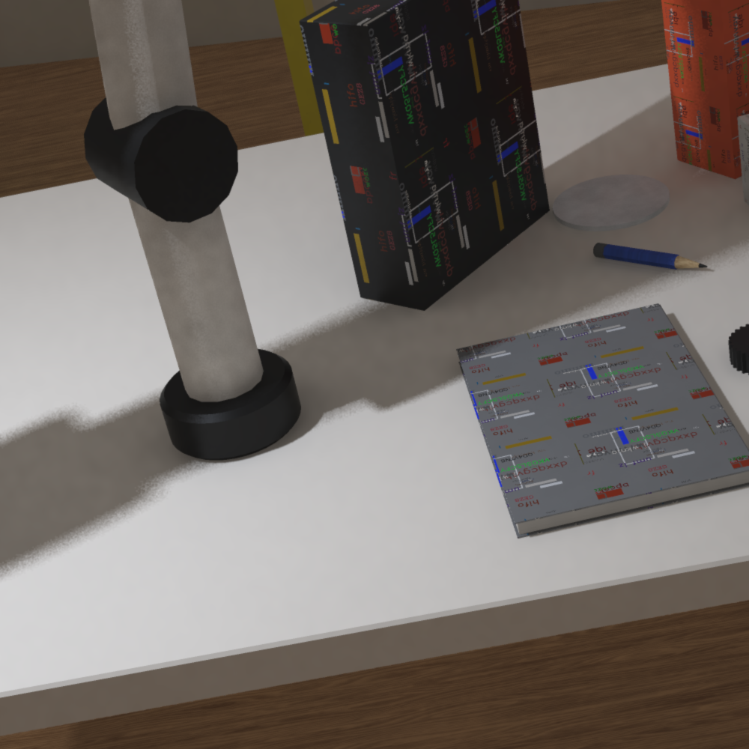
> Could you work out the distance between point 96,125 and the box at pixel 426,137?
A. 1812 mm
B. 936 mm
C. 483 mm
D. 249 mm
D. 249 mm
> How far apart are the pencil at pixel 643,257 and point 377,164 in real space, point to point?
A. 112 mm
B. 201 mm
B. 201 mm
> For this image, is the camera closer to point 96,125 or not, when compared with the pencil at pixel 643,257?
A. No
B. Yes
B. Yes
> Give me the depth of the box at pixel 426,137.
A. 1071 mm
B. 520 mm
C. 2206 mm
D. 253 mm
A. 1071 mm
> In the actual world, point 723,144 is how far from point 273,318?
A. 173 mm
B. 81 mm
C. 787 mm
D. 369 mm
D. 369 mm
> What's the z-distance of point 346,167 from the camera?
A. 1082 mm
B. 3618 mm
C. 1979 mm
A. 1082 mm
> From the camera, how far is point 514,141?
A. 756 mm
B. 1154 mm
B. 1154 mm
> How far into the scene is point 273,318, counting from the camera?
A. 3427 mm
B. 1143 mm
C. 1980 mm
B. 1143 mm
